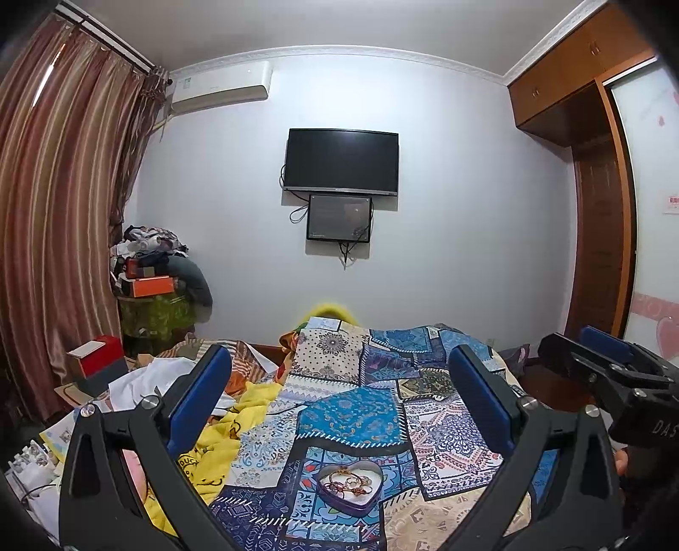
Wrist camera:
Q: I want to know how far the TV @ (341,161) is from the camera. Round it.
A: The estimated depth of the TV @ (341,161) from the camera is 1.57 m.
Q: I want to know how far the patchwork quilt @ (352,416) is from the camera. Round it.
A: The estimated depth of the patchwork quilt @ (352,416) from the camera is 0.50 m.
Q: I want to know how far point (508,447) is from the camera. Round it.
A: The estimated depth of point (508,447) from the camera is 0.06 m.
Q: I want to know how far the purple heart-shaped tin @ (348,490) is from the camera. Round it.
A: The estimated depth of the purple heart-shaped tin @ (348,490) from the camera is 0.28 m.
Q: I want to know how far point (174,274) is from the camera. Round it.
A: The estimated depth of point (174,274) from the camera is 1.42 m.
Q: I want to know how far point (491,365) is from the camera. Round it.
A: The estimated depth of point (491,365) from the camera is 0.78 m.
